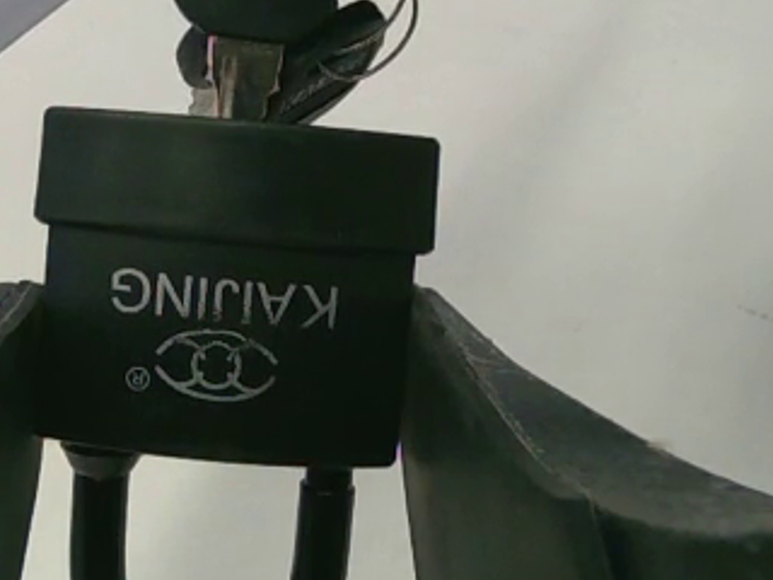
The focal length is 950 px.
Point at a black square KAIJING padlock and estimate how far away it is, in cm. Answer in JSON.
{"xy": [228, 293], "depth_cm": 13.0}
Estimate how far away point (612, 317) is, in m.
0.359
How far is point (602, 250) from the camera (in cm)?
38.4
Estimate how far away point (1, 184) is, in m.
0.508
